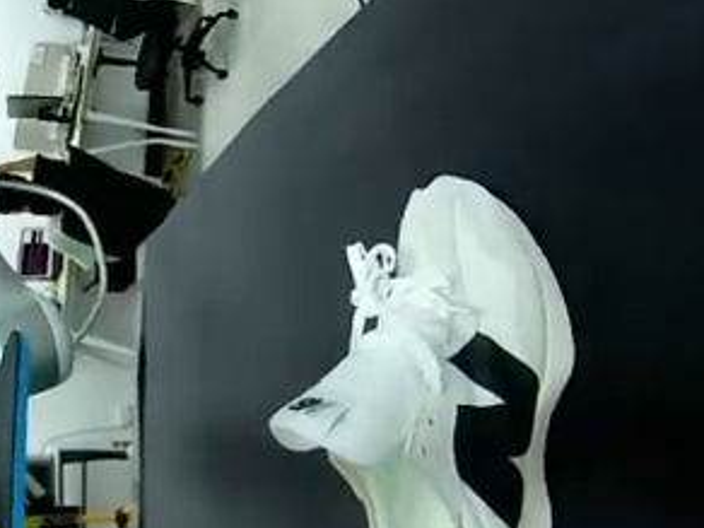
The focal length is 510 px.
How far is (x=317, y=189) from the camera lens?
1.746 ft

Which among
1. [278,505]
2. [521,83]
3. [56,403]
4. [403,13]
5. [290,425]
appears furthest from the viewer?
[56,403]

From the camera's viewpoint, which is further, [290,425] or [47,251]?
[47,251]

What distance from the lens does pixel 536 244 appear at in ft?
1.002

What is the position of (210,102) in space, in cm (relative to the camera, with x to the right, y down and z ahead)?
(-81.3, -102.7, 298.8)

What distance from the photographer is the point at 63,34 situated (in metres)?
3.405

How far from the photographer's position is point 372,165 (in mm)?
466

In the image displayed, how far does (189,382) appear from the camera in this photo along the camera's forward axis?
0.739 m

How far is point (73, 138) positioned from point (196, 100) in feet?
2.763

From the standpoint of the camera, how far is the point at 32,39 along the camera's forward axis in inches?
126.83

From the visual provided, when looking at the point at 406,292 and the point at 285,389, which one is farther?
the point at 285,389

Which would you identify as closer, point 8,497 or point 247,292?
point 8,497

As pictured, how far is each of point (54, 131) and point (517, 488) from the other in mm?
3641

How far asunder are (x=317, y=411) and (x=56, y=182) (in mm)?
2076

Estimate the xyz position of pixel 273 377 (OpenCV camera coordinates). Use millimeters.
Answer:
(-85, 125, 548)

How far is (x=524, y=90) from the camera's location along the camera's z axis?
338mm

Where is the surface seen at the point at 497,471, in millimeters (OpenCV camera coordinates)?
(81, 100, 242)

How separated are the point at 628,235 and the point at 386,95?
0.263 m

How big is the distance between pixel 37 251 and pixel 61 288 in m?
0.388

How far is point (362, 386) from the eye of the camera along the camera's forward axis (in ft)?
0.795

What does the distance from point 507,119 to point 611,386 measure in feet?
0.625

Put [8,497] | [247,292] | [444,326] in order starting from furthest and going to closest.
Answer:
[247,292]
[444,326]
[8,497]

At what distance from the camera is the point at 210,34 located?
3152mm
